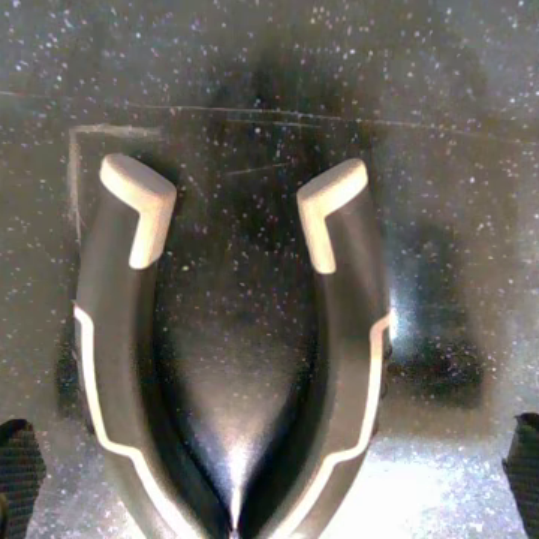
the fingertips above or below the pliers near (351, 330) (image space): Below.
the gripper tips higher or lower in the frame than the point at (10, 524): Higher.
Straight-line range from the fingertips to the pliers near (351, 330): 1.3 inches.
